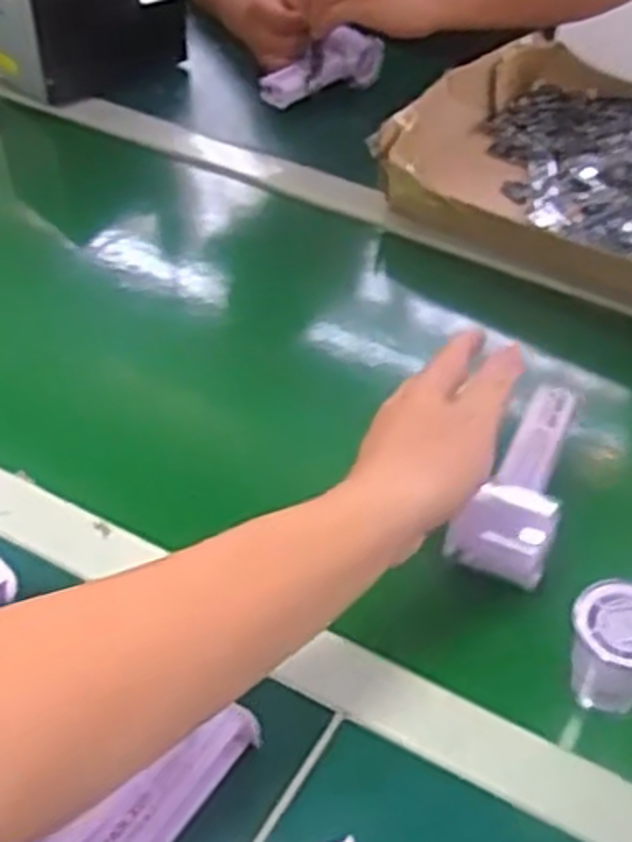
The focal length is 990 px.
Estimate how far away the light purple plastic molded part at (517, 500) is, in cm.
64.7
